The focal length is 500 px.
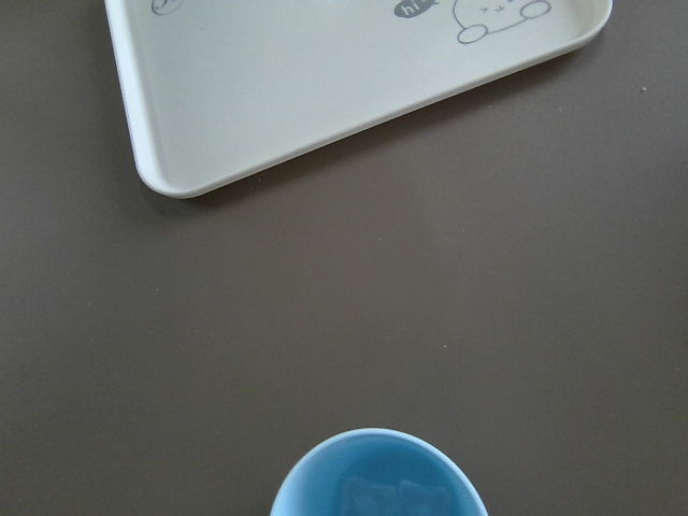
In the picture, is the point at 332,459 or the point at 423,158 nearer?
the point at 332,459

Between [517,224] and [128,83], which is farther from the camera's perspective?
[128,83]

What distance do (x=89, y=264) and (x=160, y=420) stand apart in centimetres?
11.0

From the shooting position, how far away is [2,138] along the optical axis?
1.171ft

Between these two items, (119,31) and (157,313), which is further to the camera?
(119,31)

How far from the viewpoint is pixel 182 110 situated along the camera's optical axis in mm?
333

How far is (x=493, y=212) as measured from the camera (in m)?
0.28

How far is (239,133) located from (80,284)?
137 mm

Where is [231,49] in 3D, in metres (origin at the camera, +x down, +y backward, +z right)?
(-0.142, -0.341, -0.078)

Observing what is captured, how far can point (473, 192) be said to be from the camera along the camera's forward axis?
28.1 centimetres

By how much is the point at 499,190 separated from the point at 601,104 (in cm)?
7.8

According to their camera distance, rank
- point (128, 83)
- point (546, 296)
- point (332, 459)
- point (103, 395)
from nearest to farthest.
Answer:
point (332, 459), point (546, 296), point (103, 395), point (128, 83)

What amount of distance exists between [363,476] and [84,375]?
17.4cm

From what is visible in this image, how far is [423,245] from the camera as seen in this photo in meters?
0.28

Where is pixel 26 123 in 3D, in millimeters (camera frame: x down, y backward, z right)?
(-96, -357, -230)

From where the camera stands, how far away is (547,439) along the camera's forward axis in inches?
9.33

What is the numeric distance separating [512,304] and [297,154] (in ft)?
0.50

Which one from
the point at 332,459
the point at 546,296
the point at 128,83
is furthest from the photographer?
the point at 128,83

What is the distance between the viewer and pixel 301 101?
0.32 meters

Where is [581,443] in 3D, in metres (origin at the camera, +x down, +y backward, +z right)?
(0.088, -0.234, 0.111)

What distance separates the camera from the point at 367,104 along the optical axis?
30.8 centimetres

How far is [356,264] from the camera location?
0.921ft

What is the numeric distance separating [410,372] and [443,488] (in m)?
0.06
